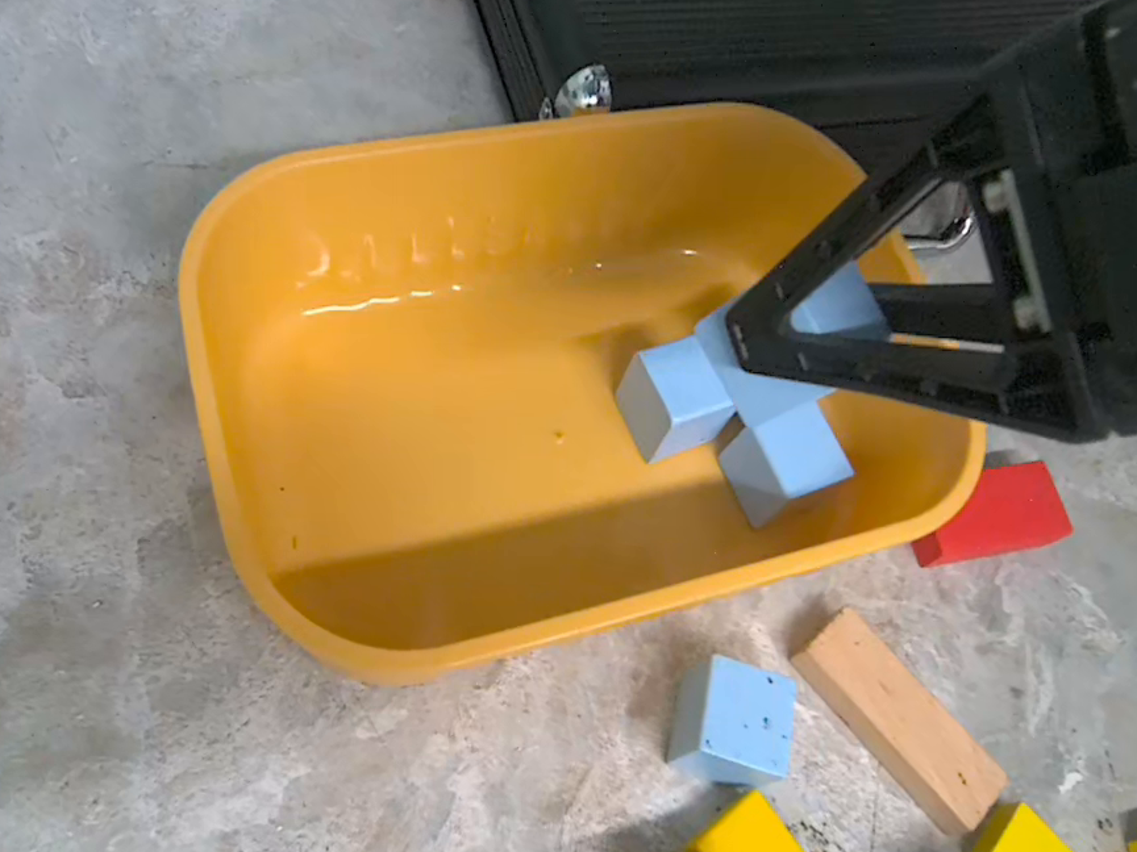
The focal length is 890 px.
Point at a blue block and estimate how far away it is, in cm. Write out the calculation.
Location: (732, 701)
Edge pixels: (675, 710), (791, 733)
Size in the image = √((791 − 675)² + (733 − 710)²) = 118 px
Actual size ≈ 3.6 cm
Depth = focal length × actual size / size in the image = 890 × 3.6 / 118 = 27.2 cm
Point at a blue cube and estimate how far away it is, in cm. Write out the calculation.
Location: (784, 454)
Edge pixels: (731, 487), (832, 432)
Size in the image = √((832 − 731)² + (487 − 432)²) = 115 px
Actual size ≈ 3.9 cm
Depth = focal length × actual size / size in the image = 890 × 3.9 / 115 = 30.2 cm
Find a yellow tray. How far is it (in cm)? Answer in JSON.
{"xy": [433, 289], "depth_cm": 34.3}
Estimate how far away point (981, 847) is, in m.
0.297
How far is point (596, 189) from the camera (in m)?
0.333
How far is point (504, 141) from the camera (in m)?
0.300
